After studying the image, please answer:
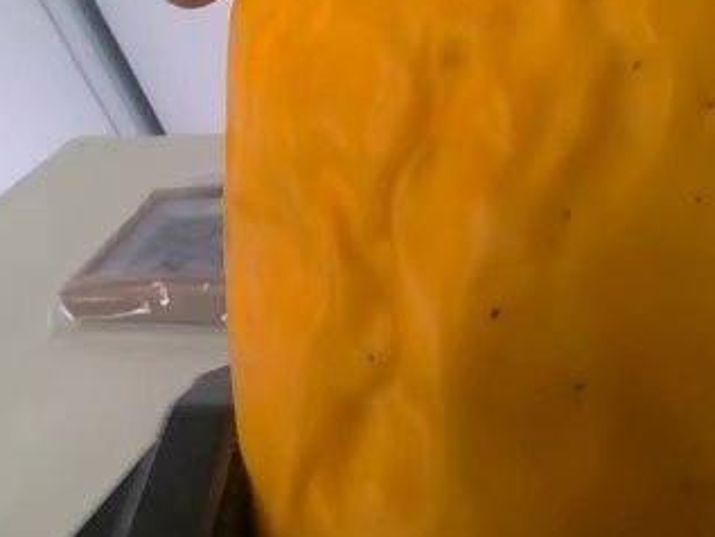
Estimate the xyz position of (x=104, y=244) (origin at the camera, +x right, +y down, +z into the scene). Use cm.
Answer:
(-19.6, -1.8, 69.4)

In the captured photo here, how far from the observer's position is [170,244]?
65.1cm

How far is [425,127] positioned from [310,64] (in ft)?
0.034

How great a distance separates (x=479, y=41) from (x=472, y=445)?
0.085 ft

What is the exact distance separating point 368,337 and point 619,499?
0.019 meters

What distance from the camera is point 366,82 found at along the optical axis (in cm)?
6.0

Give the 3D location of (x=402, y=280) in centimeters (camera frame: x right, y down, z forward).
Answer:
(0.3, 0.1, 5.8)

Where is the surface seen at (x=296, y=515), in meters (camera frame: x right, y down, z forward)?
(-0.004, 0.017, 0.062)

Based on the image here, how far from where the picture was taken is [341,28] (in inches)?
2.44

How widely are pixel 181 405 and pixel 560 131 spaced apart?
0.127 feet

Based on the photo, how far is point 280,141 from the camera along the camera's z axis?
0.064m

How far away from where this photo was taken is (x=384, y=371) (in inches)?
2.27

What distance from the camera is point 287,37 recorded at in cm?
6.5

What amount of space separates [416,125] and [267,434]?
0.024 meters

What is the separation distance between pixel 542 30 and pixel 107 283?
1.995 feet

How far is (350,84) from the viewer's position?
6.1 cm

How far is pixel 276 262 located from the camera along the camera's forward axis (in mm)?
63

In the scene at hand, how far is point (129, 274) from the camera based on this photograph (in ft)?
2.079
